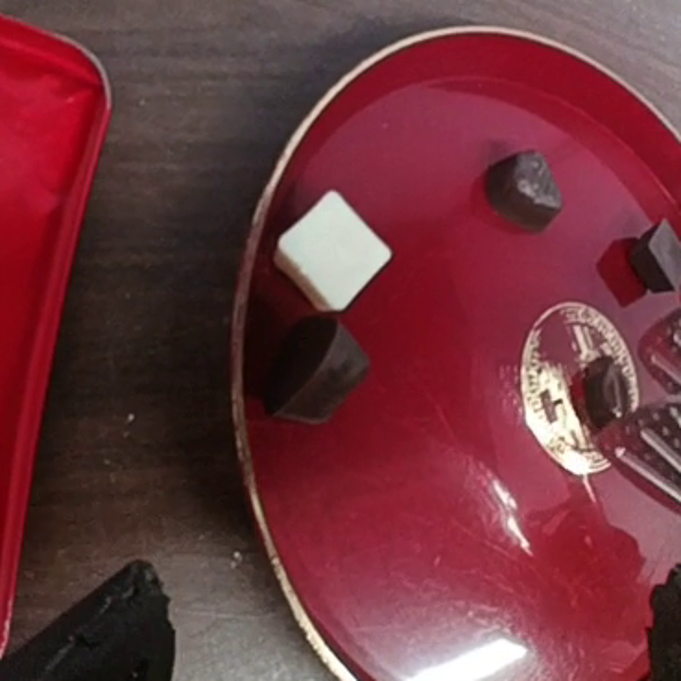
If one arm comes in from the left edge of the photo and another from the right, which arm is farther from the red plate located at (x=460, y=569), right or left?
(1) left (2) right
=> (1)
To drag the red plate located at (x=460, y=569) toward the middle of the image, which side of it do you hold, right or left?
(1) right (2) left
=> (2)
